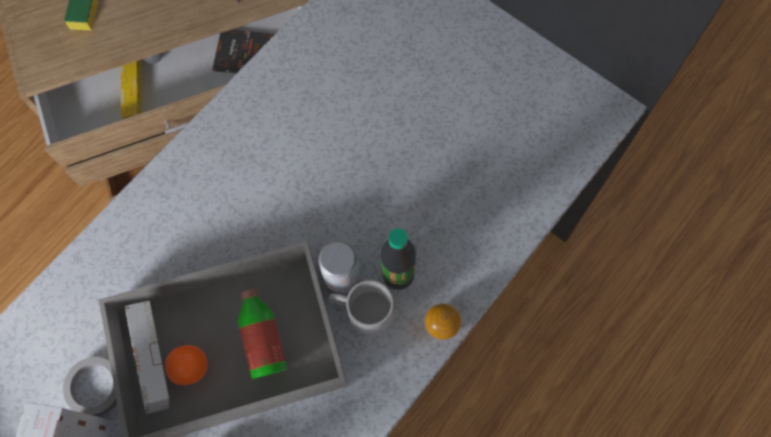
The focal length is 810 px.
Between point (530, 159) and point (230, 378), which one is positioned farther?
point (530, 159)

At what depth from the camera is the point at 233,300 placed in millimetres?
1494

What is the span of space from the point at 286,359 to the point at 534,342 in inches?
42.94

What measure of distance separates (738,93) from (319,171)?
1.66m

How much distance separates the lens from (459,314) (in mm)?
1441

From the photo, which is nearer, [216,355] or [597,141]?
[216,355]

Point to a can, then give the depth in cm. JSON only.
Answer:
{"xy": [339, 266], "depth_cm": 138.9}

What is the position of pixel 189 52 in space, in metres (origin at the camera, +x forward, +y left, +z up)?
(2.119, 0.513, 0.435)

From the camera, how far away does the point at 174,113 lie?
1.98 m

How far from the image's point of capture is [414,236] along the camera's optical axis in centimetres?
153.2

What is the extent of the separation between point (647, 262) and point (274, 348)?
1.43 meters

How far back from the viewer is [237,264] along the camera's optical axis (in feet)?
4.73

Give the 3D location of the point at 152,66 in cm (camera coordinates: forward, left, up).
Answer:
(210.7, 60.7, 39.4)

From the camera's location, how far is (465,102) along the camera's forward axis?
1.62m

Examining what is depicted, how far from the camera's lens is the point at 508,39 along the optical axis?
1.67 m

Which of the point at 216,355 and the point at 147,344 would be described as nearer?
the point at 147,344

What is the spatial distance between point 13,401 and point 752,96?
2290 millimetres

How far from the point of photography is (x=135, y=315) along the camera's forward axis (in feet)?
4.55
